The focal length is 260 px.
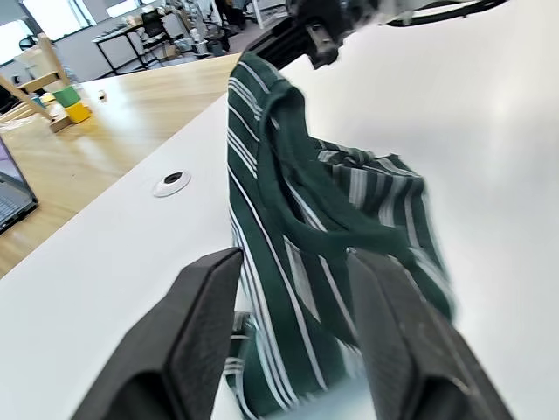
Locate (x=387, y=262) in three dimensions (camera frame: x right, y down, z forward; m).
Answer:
(0.031, 0.010, 0.079)

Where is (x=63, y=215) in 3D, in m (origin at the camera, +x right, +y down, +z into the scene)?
(-0.337, -0.020, 0.402)

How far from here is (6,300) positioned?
293 mm

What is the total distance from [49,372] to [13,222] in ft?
1.14

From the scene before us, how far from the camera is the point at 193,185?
35.8 cm

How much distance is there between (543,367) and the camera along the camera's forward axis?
0.488ft

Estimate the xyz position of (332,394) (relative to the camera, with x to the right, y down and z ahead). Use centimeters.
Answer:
(2.8, 9.9, 16.0)

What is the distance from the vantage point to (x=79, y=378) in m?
0.21

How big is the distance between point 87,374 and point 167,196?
0.22 metres

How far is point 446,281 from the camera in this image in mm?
191

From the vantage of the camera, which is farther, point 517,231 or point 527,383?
point 517,231

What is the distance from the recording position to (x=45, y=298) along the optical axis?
0.28m

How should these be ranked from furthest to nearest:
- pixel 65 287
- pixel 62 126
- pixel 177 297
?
pixel 62 126
pixel 65 287
pixel 177 297

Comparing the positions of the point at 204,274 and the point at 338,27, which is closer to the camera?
the point at 204,274

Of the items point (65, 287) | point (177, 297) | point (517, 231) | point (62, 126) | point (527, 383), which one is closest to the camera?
point (177, 297)

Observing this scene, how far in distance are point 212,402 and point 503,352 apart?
17.7 cm

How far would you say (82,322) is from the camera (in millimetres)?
249

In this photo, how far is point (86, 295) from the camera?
27.1cm

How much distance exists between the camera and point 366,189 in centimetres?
24.7

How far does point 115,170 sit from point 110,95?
22.15 inches

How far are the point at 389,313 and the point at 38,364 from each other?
1.011 ft

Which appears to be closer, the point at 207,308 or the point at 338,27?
the point at 207,308

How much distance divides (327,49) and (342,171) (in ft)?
0.36
